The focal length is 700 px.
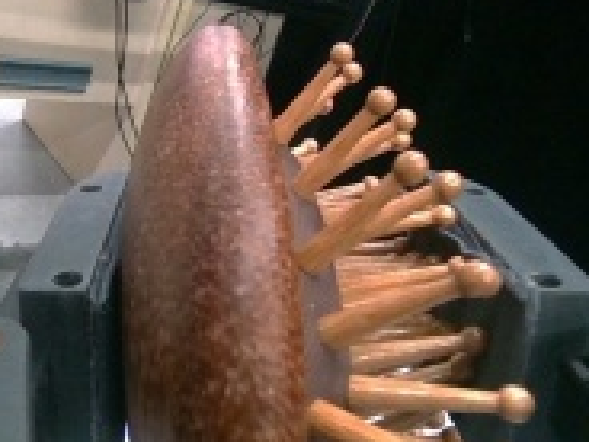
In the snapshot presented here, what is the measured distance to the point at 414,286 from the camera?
8.8 cm

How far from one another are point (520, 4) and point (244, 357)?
1.393m

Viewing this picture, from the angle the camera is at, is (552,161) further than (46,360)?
Yes

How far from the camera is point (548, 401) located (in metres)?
0.086

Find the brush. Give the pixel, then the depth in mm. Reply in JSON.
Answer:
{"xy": [216, 331], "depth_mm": 68}

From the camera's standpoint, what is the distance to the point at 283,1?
125.2cm

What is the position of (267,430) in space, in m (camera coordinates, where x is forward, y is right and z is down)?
(0.065, -0.003, 0.019)

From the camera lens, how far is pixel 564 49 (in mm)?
1282

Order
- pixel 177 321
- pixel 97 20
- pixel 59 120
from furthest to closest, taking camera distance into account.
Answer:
pixel 59 120, pixel 97 20, pixel 177 321

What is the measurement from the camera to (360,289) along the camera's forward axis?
0.097 m

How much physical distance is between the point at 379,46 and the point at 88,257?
1.350m

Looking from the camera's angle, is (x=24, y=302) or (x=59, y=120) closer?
(x=24, y=302)

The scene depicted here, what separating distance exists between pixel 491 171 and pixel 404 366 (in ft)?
4.467

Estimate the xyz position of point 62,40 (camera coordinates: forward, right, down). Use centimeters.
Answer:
(135.3, -47.3, -36.9)

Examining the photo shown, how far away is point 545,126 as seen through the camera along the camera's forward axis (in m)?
1.322

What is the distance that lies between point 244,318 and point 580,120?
4.334ft

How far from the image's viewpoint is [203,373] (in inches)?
2.63

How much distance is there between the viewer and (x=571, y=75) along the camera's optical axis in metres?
1.278
